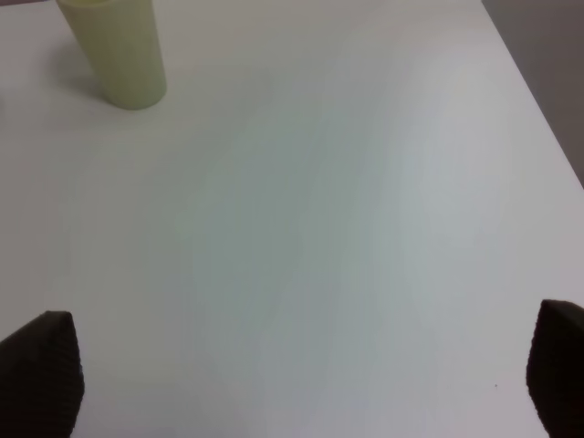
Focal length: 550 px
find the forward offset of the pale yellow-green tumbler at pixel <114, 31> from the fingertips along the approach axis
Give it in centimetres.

34.9 cm or so.

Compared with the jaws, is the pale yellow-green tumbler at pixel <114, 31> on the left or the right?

Going by the photo, left.

